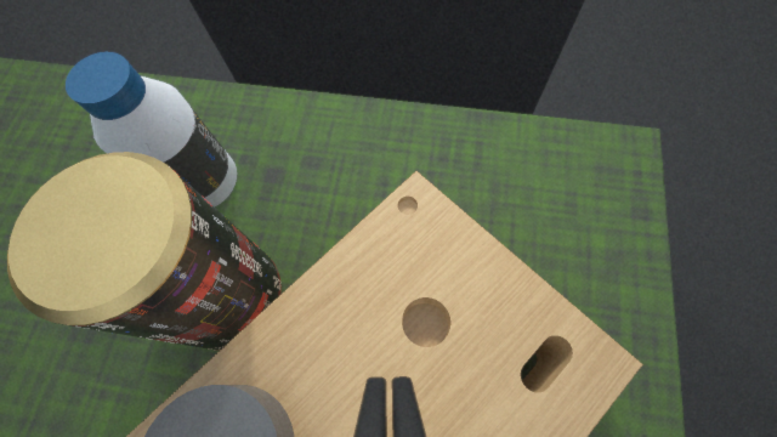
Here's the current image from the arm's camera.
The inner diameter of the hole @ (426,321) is 2.3 centimeters.
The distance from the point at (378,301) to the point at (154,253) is 9.8 centimeters.
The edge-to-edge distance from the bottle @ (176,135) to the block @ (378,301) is 9.8 centimeters.
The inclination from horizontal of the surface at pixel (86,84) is 0°.
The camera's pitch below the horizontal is 68°.
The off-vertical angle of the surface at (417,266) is 90°.
